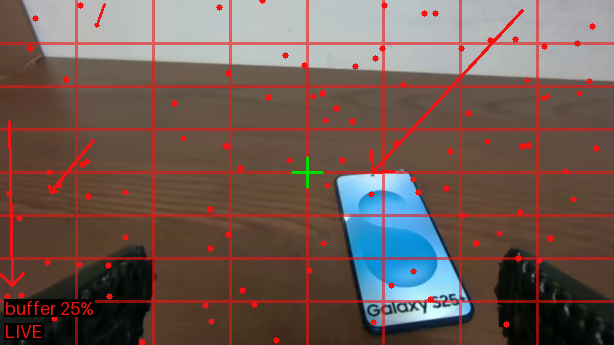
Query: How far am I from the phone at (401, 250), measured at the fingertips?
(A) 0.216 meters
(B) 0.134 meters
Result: (A)
